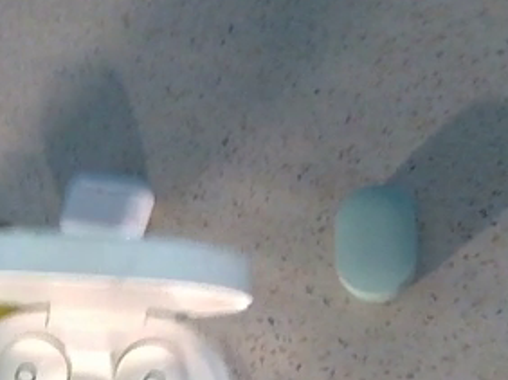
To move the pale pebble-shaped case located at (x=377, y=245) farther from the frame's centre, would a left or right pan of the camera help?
left
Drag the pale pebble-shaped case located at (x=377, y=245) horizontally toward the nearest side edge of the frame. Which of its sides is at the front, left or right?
right
